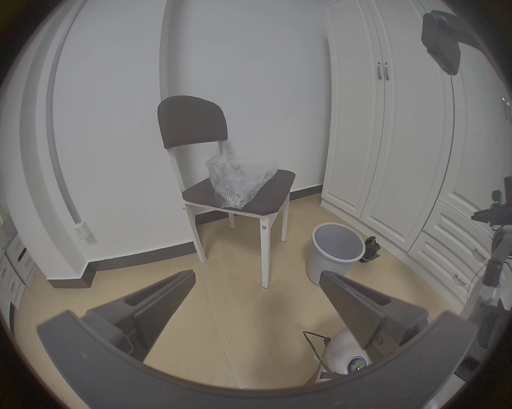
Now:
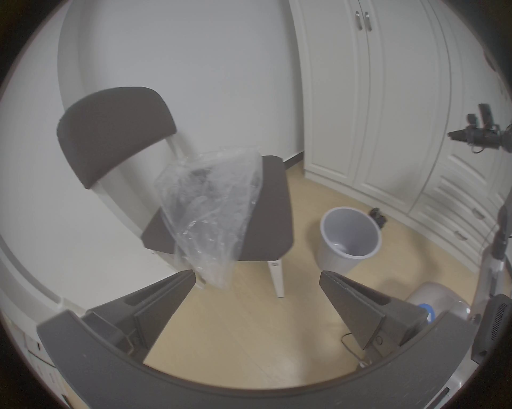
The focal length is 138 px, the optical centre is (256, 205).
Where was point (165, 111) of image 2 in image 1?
[223, 123]
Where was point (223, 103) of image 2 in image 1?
[265, 128]
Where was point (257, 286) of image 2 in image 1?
[248, 273]
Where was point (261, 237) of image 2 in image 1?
[259, 201]
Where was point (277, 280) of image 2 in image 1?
[264, 253]
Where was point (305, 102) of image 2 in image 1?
[330, 140]
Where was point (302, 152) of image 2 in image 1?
[322, 183]
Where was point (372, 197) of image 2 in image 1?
[375, 231]
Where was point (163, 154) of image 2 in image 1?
[213, 150]
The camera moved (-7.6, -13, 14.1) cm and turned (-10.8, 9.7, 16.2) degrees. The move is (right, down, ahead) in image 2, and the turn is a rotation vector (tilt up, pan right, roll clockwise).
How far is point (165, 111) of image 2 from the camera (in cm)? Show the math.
In image 1: (223, 123)
Lens distortion: too large to triangulate
Depth by eye ≈ 37.4 cm
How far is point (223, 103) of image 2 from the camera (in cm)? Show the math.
In image 1: (265, 128)
Lens distortion: too large to triangulate
Depth by eye ≈ 62.5 cm
